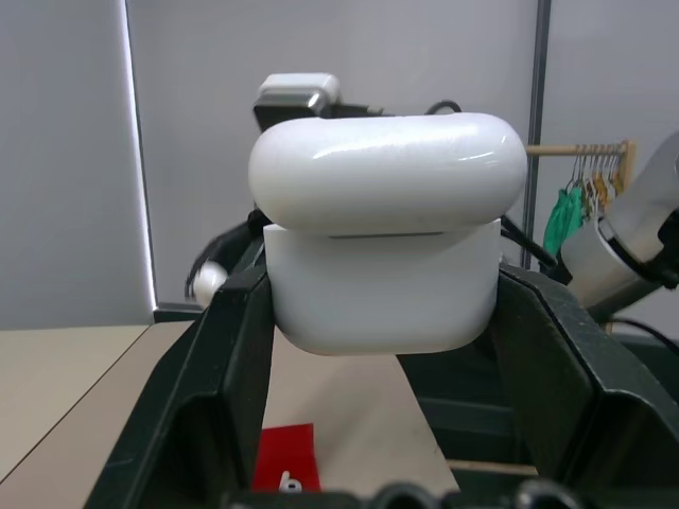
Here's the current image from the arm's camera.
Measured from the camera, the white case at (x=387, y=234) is 0.081 m away.
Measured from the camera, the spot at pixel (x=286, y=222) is 0.078 m away.
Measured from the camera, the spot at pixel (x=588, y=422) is 0.060 m away.
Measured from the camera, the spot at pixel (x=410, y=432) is 0.378 m away.
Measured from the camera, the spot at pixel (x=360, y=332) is 0.090 m away.
